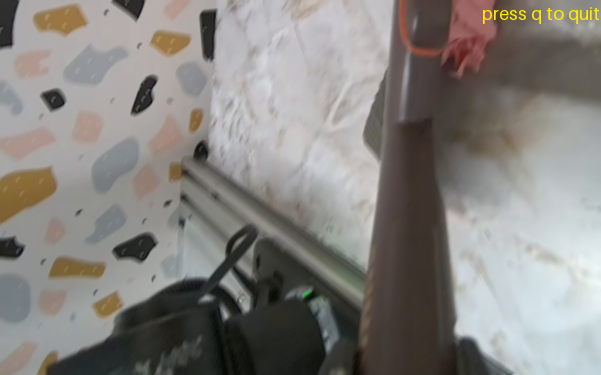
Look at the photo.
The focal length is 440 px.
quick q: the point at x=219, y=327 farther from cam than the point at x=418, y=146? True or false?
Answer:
true
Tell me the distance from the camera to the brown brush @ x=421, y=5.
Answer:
12.7 centimetres
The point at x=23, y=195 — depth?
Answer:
52.9 centimetres
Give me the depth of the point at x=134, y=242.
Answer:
59.6 centimetres
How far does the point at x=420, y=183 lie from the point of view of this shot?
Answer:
12.4 centimetres
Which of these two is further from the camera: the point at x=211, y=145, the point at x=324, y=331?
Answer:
the point at x=211, y=145
